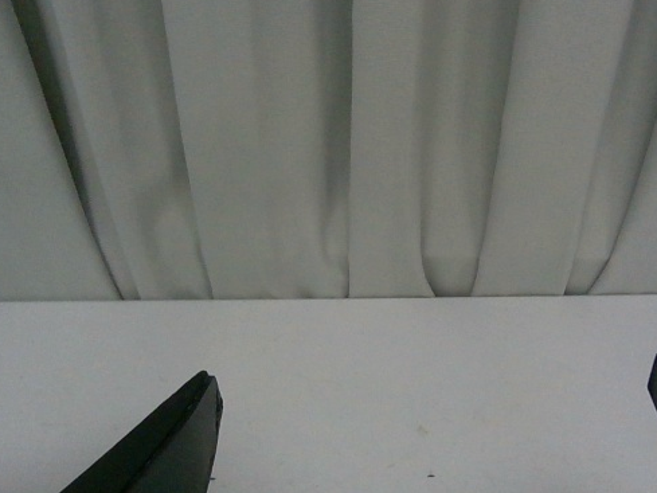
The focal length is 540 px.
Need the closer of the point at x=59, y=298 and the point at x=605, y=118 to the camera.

The point at x=605, y=118 is nearer.

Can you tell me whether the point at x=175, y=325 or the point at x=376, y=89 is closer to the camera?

The point at x=376, y=89 is in front.

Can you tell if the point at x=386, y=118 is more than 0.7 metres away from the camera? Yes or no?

no

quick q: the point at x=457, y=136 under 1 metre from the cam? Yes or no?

yes

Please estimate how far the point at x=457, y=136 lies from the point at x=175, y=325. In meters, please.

approx 0.321 metres

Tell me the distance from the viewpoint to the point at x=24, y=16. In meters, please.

Depth: 0.433 metres.

